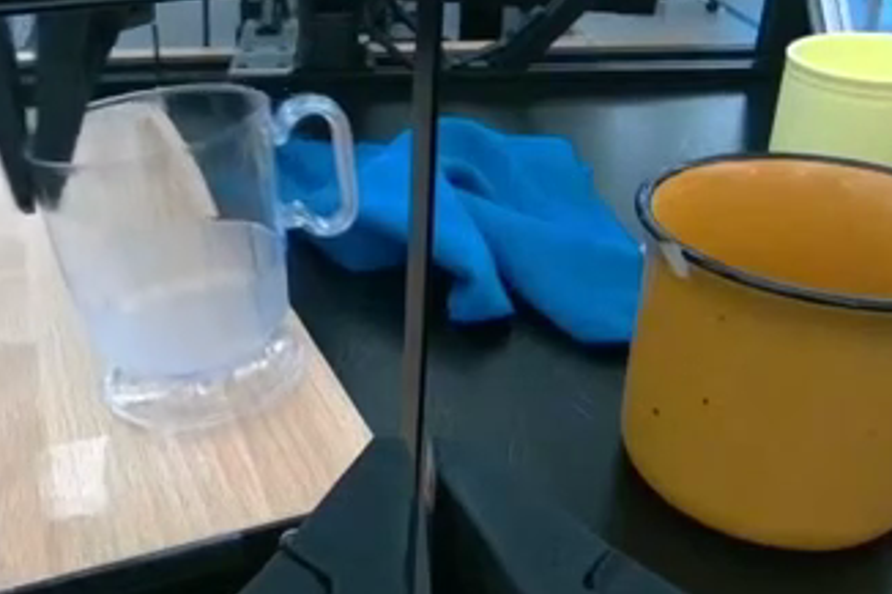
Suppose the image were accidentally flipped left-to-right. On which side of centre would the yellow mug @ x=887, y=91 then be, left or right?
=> Left
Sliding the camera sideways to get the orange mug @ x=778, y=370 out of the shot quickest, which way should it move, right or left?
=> Left
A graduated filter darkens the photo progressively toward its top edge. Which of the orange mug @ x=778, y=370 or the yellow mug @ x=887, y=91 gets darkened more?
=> The yellow mug
